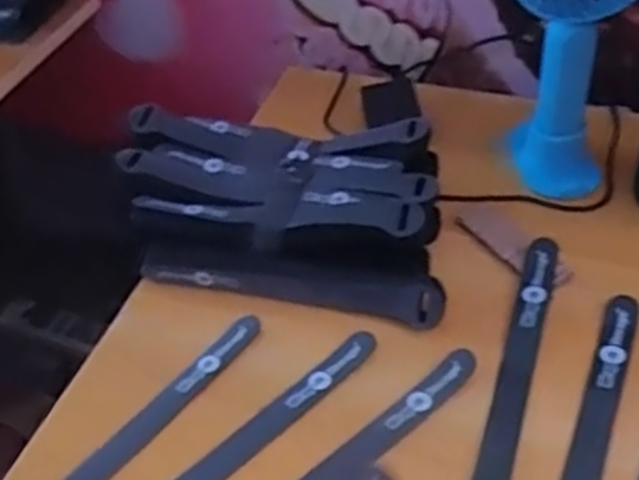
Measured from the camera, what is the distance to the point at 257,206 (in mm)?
556

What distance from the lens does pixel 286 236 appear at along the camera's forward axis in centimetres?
53.5

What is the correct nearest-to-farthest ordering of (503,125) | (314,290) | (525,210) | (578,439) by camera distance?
(578,439), (314,290), (525,210), (503,125)

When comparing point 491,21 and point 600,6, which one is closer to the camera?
point 600,6

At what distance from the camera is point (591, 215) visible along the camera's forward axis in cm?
57.5

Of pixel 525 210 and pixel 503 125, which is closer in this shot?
pixel 525 210

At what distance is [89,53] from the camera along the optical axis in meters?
1.117

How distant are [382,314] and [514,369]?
0.086 metres

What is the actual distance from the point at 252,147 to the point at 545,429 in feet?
0.954

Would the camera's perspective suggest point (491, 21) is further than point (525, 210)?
Yes

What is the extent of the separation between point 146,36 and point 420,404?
569 millimetres

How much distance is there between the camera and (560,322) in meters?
0.501

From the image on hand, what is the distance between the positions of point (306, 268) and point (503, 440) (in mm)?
165

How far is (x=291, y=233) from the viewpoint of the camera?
1.756 ft

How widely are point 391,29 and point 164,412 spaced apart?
0.418 m

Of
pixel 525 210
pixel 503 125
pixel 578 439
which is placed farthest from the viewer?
pixel 503 125

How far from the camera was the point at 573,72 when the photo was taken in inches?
22.44

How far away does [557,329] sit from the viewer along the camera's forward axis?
49.7 centimetres

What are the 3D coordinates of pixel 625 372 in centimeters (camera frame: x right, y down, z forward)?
(17.7, 7.7, 47.2)

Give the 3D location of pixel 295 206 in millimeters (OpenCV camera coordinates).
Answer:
(-16, -23, 547)

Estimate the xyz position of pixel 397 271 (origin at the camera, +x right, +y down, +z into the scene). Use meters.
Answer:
(0.049, 0.019, 0.504)

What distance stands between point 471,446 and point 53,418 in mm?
240

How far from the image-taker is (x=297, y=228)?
0.535 meters
